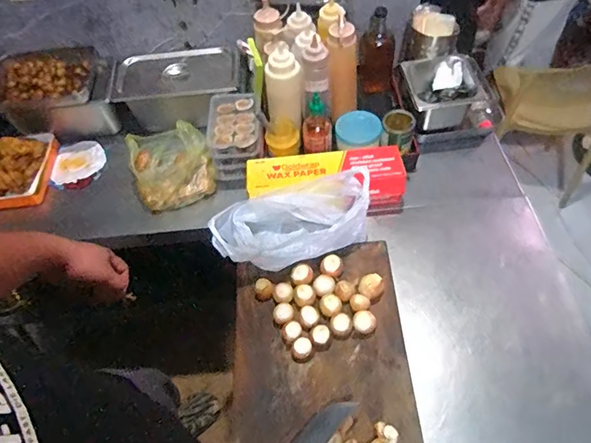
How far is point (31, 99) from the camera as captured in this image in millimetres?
1054

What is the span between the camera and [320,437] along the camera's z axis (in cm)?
67.7

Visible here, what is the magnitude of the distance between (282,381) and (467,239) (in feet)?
1.595

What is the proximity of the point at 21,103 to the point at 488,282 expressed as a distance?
1132 mm

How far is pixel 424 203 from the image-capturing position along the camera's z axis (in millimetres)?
986

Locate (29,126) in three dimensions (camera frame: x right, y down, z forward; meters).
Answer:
(-0.674, -0.241, 1.104)

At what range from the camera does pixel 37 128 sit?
1.114 metres

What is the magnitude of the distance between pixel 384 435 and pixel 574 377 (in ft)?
1.105

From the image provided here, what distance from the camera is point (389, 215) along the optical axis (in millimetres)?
975

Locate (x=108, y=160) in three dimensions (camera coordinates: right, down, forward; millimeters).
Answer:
(-490, -161, 1140)

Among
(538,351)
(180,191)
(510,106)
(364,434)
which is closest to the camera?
(364,434)

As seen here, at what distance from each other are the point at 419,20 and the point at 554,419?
2.943 ft

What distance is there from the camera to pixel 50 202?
1062 mm

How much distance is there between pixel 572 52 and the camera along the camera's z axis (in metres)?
2.055

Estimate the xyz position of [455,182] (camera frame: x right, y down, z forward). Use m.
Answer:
(0.372, -0.092, 1.015)

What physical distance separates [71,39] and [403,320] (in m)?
1.028

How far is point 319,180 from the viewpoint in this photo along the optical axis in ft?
2.957

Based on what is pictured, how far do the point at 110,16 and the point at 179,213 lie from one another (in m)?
0.510

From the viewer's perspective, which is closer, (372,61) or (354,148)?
(354,148)

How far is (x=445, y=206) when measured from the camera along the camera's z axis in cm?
98.0

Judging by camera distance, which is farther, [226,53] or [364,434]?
[226,53]

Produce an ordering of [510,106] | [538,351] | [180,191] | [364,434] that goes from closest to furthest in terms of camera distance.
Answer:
[364,434], [538,351], [180,191], [510,106]

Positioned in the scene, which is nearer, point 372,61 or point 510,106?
point 372,61
